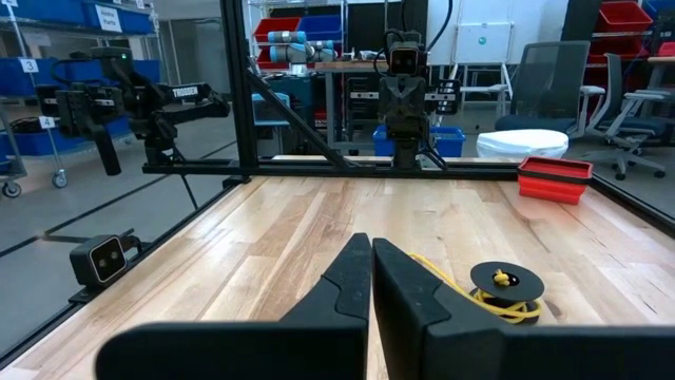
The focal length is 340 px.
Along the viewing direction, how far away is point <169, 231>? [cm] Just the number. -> 54.2
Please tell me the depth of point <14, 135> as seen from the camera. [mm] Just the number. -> 3243
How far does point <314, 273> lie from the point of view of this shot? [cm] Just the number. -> 42.0
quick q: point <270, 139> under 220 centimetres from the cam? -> no
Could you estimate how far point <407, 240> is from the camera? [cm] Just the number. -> 49.4
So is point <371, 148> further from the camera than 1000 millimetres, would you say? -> yes
